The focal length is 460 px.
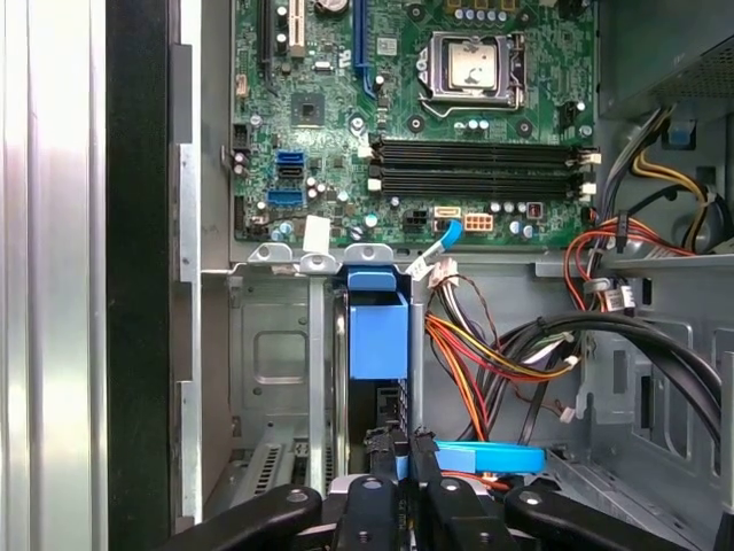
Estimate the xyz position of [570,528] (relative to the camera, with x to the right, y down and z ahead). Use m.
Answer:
(0.044, 0.053, 0.097)

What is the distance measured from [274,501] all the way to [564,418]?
0.273 meters

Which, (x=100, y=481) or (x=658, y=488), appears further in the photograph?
(x=100, y=481)

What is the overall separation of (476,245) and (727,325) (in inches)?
5.76

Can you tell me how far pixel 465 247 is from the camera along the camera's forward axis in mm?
315

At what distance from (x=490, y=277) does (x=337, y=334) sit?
0.185m

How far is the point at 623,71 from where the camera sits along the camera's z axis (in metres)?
0.301

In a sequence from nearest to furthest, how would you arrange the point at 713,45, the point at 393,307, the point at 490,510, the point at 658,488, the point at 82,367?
the point at 490,510
the point at 393,307
the point at 713,45
the point at 658,488
the point at 82,367

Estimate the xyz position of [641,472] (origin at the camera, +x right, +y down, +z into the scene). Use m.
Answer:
(0.167, 0.116, 0.272)

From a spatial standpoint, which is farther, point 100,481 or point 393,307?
point 100,481

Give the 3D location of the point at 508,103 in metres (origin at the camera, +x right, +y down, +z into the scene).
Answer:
(0.097, -0.121, 0.309)

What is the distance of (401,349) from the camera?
164 millimetres

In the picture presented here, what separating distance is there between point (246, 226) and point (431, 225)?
0.407 feet

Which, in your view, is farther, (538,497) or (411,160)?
(411,160)

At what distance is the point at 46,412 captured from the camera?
1.005 feet

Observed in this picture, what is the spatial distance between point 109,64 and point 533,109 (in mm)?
267

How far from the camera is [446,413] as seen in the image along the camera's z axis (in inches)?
12.68

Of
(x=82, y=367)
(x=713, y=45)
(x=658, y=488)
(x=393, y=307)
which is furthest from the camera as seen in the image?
(x=82, y=367)

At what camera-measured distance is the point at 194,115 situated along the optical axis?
0.486 ft

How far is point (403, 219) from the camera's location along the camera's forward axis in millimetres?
304

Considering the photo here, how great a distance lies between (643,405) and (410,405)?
187 mm

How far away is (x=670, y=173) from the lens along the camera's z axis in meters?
0.270

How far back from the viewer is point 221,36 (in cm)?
27.9
